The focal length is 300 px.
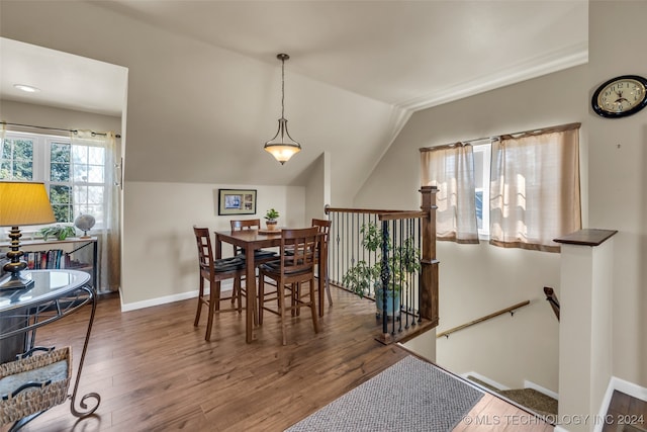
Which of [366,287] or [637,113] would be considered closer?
[637,113]

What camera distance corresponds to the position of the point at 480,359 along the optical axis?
3.82 metres

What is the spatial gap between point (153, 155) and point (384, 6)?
277cm

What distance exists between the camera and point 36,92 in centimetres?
342

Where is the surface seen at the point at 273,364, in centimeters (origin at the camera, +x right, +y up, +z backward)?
(-39, -116, -234)

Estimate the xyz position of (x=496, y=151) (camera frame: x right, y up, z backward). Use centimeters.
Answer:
(206, 77, -356)

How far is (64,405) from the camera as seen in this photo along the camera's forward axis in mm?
1898

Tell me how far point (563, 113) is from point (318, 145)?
9.35 feet

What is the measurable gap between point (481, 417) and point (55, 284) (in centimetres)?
261

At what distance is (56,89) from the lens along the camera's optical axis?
3.34 meters

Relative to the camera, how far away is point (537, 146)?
3.25m

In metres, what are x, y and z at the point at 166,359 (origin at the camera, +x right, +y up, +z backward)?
(-1.27, -1.16, -2.43)

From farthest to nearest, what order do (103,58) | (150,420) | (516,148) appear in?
(516,148)
(103,58)
(150,420)

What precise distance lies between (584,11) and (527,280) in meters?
2.57

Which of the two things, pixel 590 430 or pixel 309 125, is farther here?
pixel 309 125

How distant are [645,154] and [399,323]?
2208 millimetres

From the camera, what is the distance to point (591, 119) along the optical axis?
2.10 meters

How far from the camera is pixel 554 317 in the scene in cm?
321

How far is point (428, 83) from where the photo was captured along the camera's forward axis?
11.9 ft

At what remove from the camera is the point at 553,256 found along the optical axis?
3.20 meters

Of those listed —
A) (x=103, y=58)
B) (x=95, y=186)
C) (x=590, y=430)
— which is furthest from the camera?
(x=95, y=186)

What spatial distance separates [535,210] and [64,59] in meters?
4.85

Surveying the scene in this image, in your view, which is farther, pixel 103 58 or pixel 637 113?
pixel 103 58
